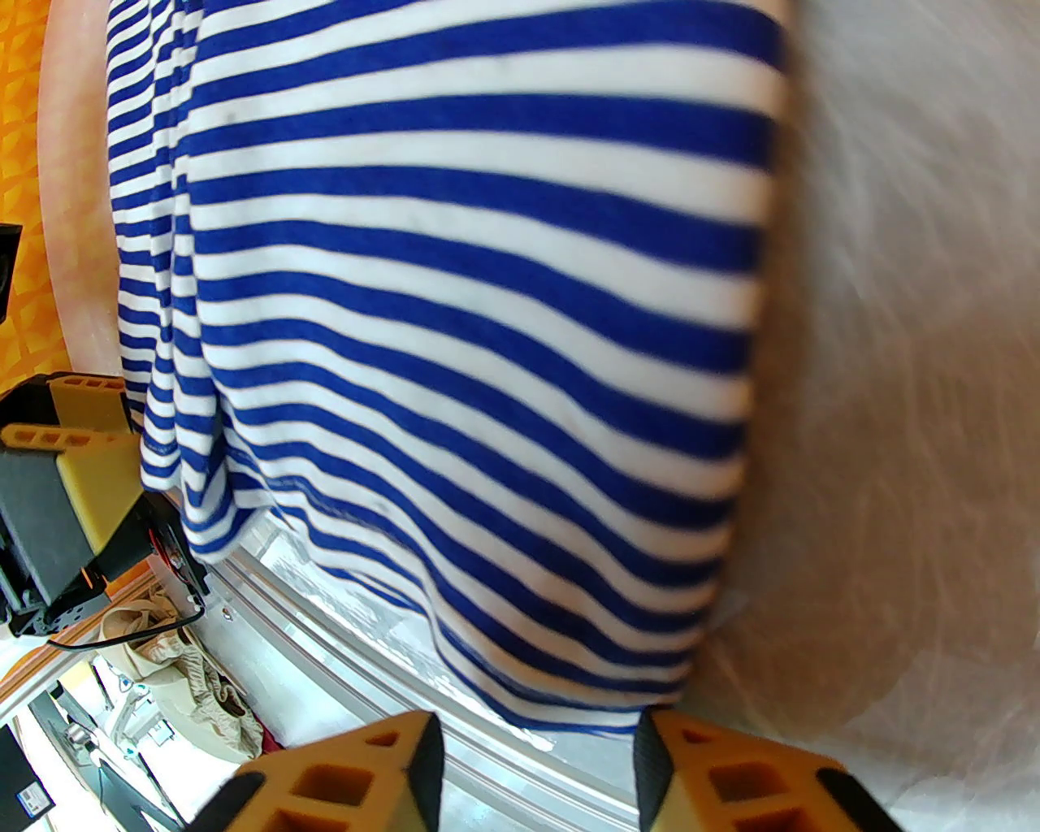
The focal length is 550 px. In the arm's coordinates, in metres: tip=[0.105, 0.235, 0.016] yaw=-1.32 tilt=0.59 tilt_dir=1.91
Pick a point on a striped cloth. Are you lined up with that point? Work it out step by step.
Striped cloth: pixel (439, 292)
Going straight down, the gripper lands at: (539, 708)
Gap right in the picture ≈ -0.019 m
Gap up in the picture ≈ 0.070 m
Picture right, in the arm's axes = (cos(yaw), sin(yaw)) = (cos(-1.32), sin(-1.32)) = (0.248, -0.969)
Picture up, in the arm's axes = (-sin(yaw), cos(yaw)) = (0.969, 0.248)
Move = gap right * picture right + gap up * picture up = -0.019 * (0.248, -0.969) + 0.070 * (0.969, 0.248) = (0.063, 0.036) m
Goal = tip + move = (0.105, 0.235) + (0.063, 0.036) = (0.168, 0.271) m
Distance to move = sqrt(0.063^2 + 0.036^2) = 0.073 m
Lined up (within 0.02 m)? 0.073 >= 0.02, so no
